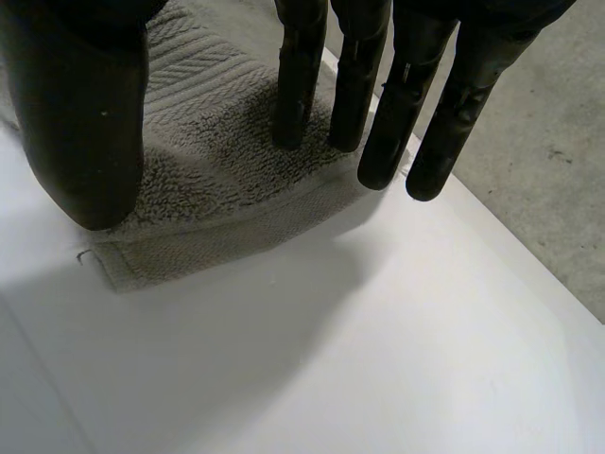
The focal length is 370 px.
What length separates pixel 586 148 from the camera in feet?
1.504

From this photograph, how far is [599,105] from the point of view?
443 millimetres

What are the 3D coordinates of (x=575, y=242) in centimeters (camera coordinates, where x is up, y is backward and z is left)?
(-2.5, -48.5, -36.3)

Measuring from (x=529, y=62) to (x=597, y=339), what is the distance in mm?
349

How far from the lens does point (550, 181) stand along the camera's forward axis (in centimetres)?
48.4

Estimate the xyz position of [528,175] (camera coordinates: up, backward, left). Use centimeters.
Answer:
(6.5, -49.5, -30.8)

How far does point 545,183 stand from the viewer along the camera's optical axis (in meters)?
0.488

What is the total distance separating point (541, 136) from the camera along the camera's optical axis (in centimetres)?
47.9

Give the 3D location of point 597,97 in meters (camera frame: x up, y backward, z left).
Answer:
(0.151, -0.443, -0.358)

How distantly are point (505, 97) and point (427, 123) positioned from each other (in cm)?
10.3

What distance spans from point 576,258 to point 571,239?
26 millimetres

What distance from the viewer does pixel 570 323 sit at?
420mm

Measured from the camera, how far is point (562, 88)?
45.7cm

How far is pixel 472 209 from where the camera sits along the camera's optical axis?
19.00 inches

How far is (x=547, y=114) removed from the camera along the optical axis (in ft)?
1.545

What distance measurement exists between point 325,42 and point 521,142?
1.079ft

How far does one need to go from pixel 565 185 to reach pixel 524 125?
9.5 cm

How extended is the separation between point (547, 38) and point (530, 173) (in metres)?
0.166
